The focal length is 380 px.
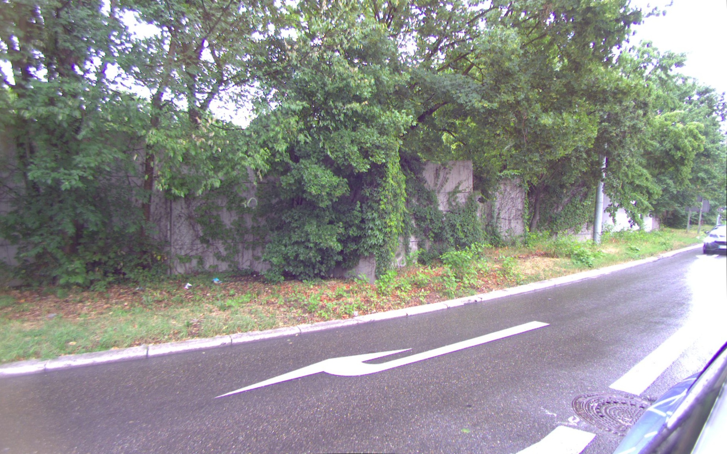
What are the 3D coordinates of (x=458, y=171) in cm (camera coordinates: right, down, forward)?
(318, -158, 1202)

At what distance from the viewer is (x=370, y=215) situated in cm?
801

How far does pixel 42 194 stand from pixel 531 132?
10.7 meters

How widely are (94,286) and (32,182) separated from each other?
2.07 m

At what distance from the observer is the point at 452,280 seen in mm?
7947

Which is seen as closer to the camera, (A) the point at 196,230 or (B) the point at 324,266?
(B) the point at 324,266

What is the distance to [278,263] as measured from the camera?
772 centimetres

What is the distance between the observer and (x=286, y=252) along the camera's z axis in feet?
26.5

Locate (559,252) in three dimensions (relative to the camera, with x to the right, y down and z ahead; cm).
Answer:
(710, 102, 1325)

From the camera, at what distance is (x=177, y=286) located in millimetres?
7539

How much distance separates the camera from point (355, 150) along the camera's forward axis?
6926 millimetres

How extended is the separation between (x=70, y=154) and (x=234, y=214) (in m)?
4.03

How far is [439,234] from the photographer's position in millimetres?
11815

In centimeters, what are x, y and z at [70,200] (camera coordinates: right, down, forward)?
(-458, -33, 597)

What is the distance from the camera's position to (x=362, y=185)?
8.50 meters

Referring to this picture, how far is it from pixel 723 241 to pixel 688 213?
27.2 meters

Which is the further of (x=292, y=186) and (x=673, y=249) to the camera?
(x=673, y=249)

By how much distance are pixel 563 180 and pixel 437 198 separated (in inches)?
311

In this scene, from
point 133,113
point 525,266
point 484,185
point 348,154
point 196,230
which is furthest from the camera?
point 484,185

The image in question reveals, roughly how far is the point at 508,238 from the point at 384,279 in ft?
31.8

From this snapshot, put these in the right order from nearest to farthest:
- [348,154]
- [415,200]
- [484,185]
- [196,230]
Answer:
[348,154] < [196,230] < [415,200] < [484,185]

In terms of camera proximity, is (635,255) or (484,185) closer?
(484,185)

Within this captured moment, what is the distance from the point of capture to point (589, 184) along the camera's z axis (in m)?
19.0
